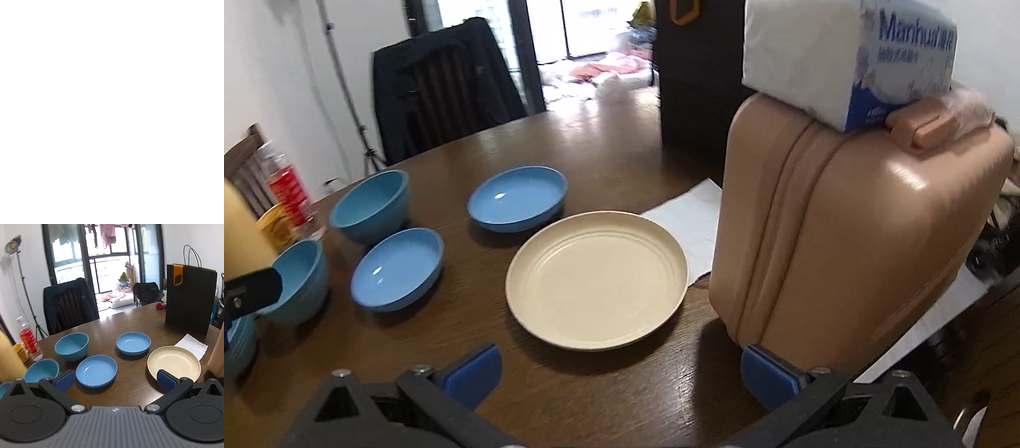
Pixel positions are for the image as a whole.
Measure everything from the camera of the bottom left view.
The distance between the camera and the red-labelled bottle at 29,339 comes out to 19.2 in.
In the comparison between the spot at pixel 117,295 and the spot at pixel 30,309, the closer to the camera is the spot at pixel 30,309.
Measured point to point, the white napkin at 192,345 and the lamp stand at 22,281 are 75.1 in apart.
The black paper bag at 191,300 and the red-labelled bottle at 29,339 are 30.2 in apart.
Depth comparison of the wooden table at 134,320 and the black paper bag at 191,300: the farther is the wooden table.
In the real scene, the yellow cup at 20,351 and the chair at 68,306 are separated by 33.5 in, point to point.
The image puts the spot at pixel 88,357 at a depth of 18.6 in.
